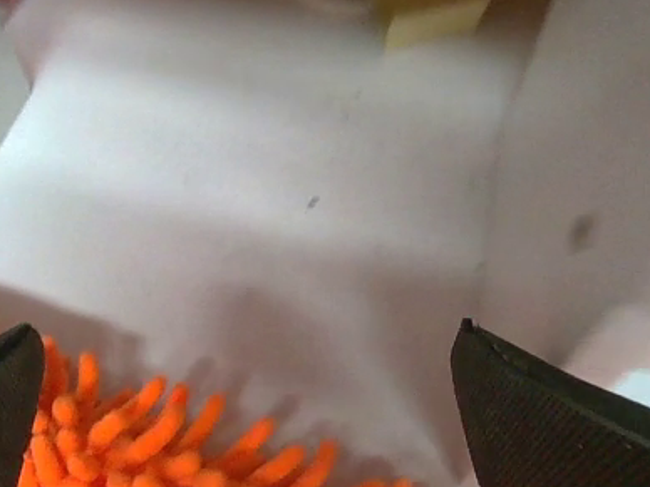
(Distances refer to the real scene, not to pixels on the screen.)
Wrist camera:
distance point column 392, row 141 and point column 560, row 343 Answer: approximately 18.6 cm
Depth to point column 392, row 141, please. Answer: approximately 31.3 cm
Where along the depth axis is point column 612, row 205, counting from the camera? Answer: approximately 12.9 cm
distance camera point column 377, row 168 Answer: approximately 30.4 cm
Find the depth of point column 350, row 273. Answer: approximately 27.5 cm
Which has the larger distance to the camera, point column 560, row 343 or point column 357, row 303? Answer: point column 357, row 303
Under 50 cm from the camera, point column 429, row 442? (yes/no) Answer: yes
